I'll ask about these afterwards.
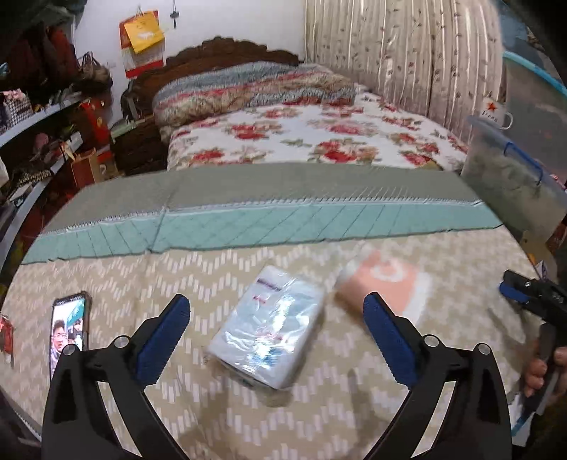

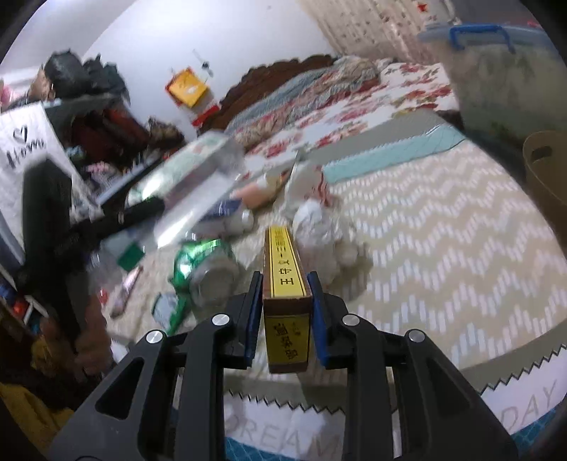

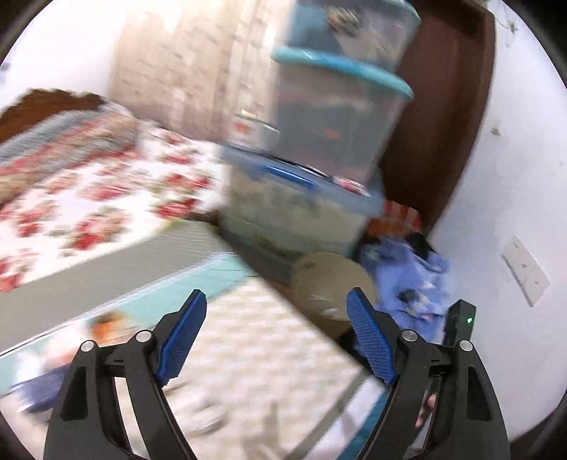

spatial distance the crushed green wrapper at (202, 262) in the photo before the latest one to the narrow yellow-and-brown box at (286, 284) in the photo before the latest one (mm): 149
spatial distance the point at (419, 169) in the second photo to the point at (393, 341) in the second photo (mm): 255
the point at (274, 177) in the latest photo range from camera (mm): 486
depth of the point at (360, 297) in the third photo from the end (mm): 172
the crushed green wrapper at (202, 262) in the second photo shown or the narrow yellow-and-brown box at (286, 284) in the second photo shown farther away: crushed green wrapper
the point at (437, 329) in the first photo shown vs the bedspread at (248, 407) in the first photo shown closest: bedspread at (248, 407) in the first photo shown
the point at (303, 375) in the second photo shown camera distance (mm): 137
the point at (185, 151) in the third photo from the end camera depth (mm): 685
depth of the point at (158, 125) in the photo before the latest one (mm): 1900
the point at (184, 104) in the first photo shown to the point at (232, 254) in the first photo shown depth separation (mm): 712
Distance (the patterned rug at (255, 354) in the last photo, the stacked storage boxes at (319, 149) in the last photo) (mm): 478
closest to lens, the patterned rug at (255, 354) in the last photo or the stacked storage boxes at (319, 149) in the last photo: patterned rug
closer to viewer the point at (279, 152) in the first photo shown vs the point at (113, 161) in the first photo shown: point at (279, 152) in the first photo shown
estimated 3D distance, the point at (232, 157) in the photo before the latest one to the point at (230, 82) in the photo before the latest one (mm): 2316
